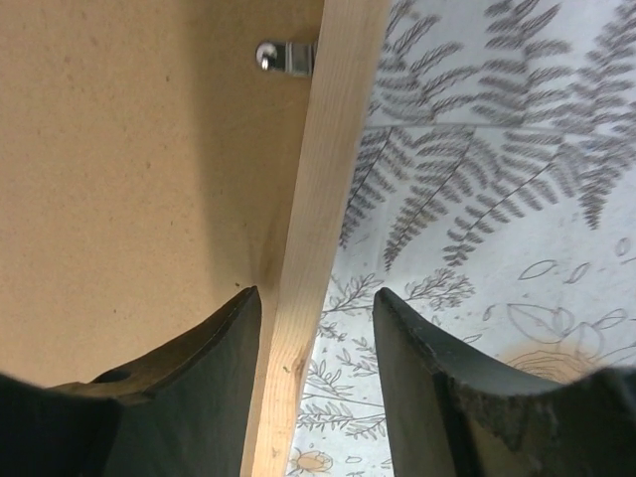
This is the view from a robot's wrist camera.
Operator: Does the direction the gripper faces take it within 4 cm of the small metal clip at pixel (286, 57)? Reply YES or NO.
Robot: NO.
